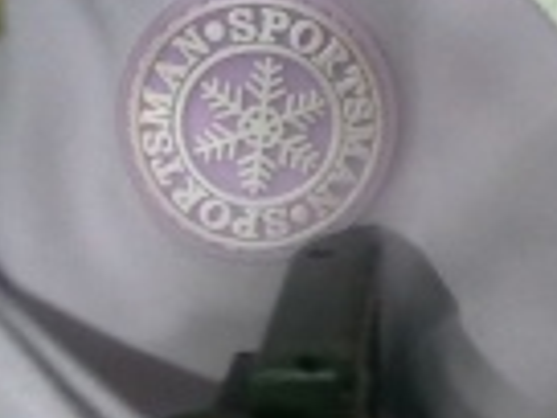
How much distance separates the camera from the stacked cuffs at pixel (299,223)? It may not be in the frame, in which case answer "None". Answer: None
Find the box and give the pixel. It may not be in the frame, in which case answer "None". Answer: None
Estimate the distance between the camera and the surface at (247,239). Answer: It's roughly 9.7 cm from the lens.
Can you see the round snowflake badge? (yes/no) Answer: yes
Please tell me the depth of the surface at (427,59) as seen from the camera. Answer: The depth is 9.1 cm.
